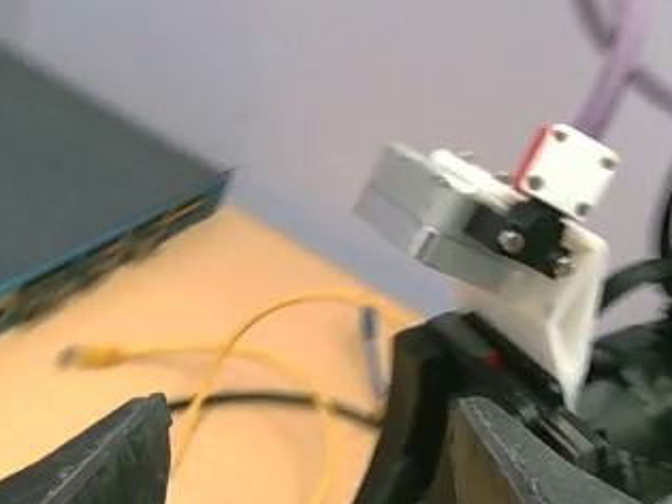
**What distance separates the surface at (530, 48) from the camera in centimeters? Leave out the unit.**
74

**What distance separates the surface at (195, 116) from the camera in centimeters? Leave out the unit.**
87

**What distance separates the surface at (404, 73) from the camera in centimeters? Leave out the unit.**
78

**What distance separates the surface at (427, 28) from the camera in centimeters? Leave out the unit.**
76

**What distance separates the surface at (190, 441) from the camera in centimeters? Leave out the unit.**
54

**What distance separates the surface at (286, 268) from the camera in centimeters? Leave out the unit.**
79

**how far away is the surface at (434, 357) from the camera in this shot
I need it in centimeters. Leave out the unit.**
24

